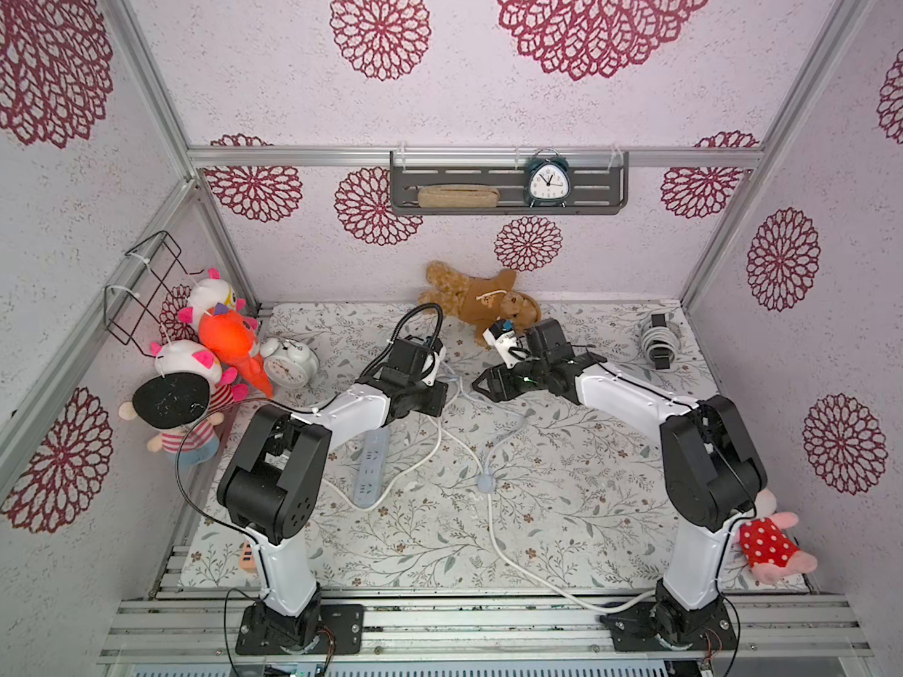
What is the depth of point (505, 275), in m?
1.213
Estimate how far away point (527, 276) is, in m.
1.233
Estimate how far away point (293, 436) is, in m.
0.542
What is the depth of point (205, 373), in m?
0.859
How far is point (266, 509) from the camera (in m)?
0.490
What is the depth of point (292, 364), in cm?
98.2
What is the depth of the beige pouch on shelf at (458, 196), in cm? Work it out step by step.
Edge pixels: (418, 196), (499, 196)
Real size ≈ 16.1 cm
Size in the image = 499 − 418 = 81 px
Focal length ≈ 460 px
Distance = focal length × real size ÷ size in the image = 460 × 16.1 ÷ 81 = 91.4 cm
